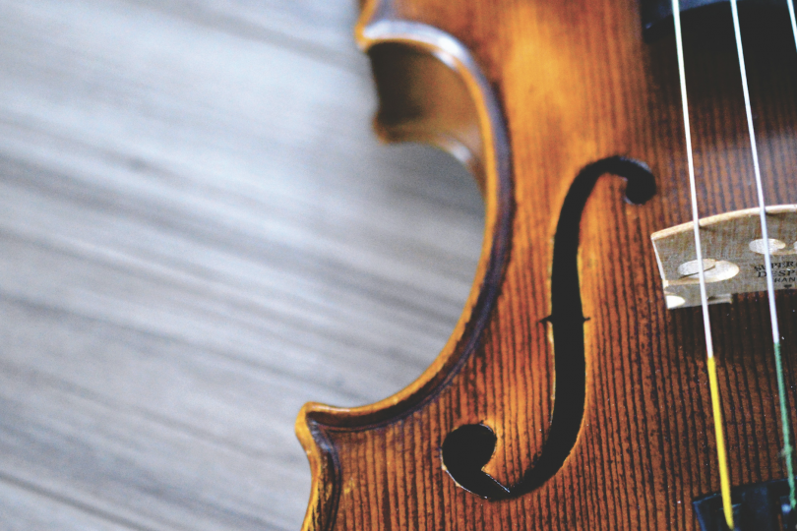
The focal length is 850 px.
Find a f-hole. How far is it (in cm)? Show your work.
Position in the image: (566, 347)
Opposite edges: (494, 497), (621, 156)
Size in the image = √((621 − 494)² + (497 − 156)²) = 364 px
Physical size ≈ 6.5 cm
Depth = focal length × physical size ÷ size in the image = 850 × 6.5 ÷ 364 = 15.2 cm
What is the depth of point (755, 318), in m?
0.150
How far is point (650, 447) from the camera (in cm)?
14.2
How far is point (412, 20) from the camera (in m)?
0.190
